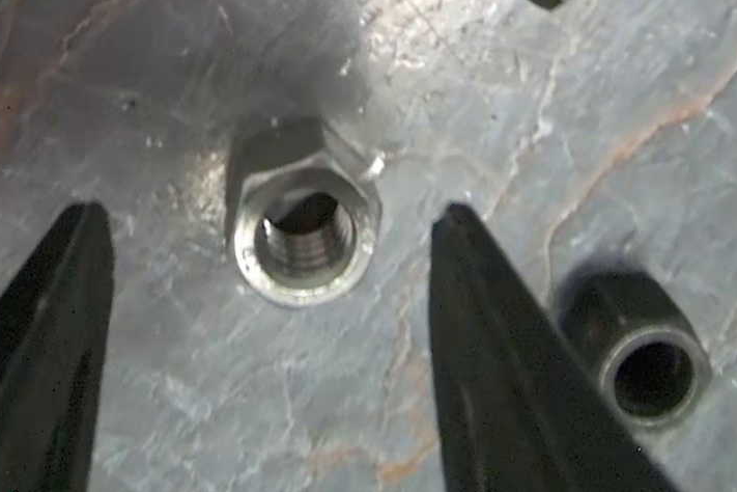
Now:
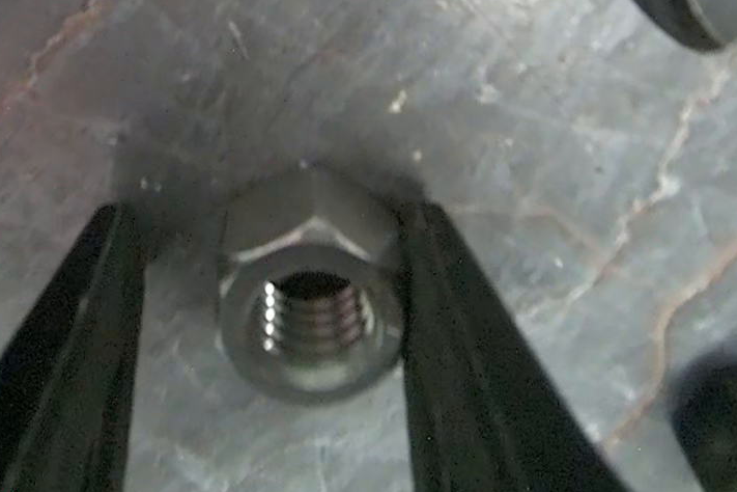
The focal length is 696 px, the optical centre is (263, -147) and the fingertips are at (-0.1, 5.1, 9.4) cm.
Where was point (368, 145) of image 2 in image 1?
[324, 103]
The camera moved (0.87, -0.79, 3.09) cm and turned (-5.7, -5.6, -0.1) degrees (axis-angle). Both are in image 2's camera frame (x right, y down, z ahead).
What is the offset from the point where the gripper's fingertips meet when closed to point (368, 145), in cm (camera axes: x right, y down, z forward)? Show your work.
Match in image 1: (324, 103)
Lens distortion: small
Without the rotation = (324, 103) rotated by (5.7, 5.6, 0.1) degrees = (390, 30)
Disparity in y = 30 − 145 = -115 px
Pixels from centre = 30 − (-147) = 177 px
Depth = (focal length × move down − pixels from centre × move ahead) ÷ disparity = (696 × (-0.79) − 177 × 3.09) ÷ (-115) = (-549.84 − 546.93) ÷ (-115) = -1096.77 ÷ (-115) = 9.5 cm
Right of the camera ≈ 1.4 cm
Down from the camera ≈ 3.8 cm
From the fingertips = (right, down, depth) − fingertips = (1.4, 3.8, 9.5) − (-0.1, 5.1, 9.4) = (1.5, -1.3, 0.1) cm
Is that point where the fingertips would close? maybe
